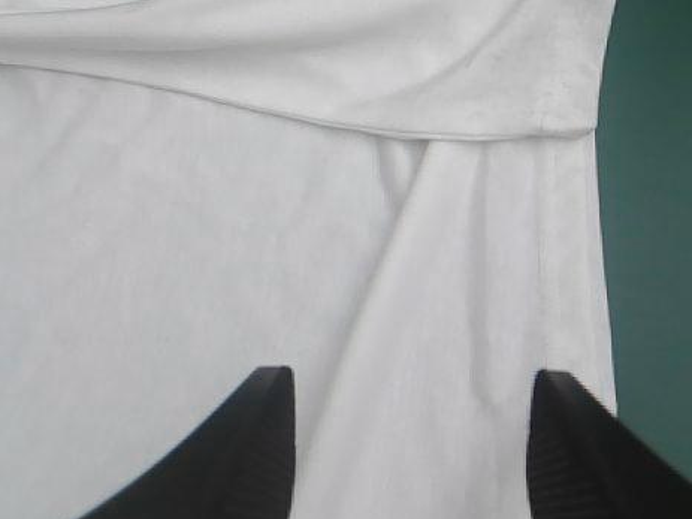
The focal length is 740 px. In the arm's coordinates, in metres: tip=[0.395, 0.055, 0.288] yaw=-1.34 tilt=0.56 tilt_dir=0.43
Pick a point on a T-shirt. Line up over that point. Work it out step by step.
T-shirt: pixel (317, 165)
Going straight down, the gripper lands at: (459, 387)
Error right in the picture ≈ -0.068 m
Error up in the picture ≈ 0.101 m
Picture right, in the arm's axes = (cos(yaw), sin(yaw)) = (cos(-1.34), sin(-1.34)) = (0.229, -0.973)
Picture up, in the arm's axes = (-sin(yaw), cos(yaw)) = (0.973, 0.229)
Move = error right × picture right + error up × picture up = -0.068 × (0.229, -0.973) + 0.101 × (0.973, 0.229) = (0.083, 0.089) m
New position = tip + move = (0.395, 0.055) + (0.083, 0.089) = (0.478, 0.144) m
Length of the move = √(0.083² + 0.089²) = 0.122 m
Lined up to begin with (within 0.02 m)? 0.122 ≥ 0.02, so no
